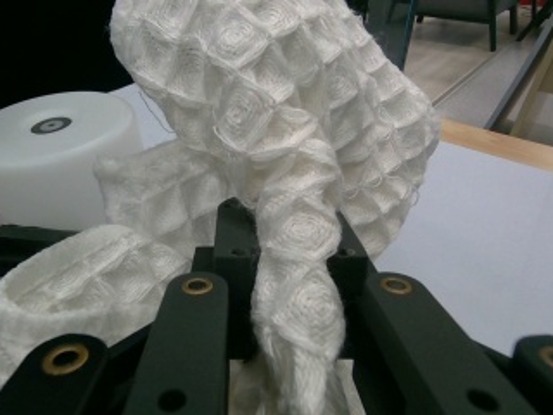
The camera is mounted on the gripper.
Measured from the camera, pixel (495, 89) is 222 cm away.
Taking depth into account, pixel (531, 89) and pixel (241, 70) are 168 cm apart.
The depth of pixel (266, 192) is 8 cm.
